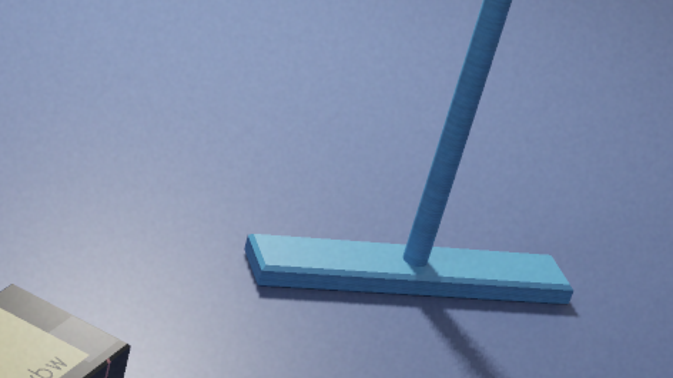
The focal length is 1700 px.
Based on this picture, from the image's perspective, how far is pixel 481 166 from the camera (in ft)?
3.104

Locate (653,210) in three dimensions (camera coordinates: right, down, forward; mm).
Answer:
(177, 12, 952)

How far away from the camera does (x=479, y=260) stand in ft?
2.721

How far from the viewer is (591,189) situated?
0.956 m

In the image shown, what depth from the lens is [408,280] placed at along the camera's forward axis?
801mm

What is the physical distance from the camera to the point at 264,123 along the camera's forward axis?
926mm

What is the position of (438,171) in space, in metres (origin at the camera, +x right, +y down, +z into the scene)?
(0.047, -0.008, 0.785)

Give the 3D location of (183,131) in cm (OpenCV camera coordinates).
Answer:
(-8.0, -3.0, 89.4)

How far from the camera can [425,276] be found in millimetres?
804

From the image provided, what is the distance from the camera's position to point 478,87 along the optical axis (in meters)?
0.764

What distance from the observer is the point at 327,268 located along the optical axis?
2.582 ft

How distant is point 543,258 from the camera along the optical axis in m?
0.847
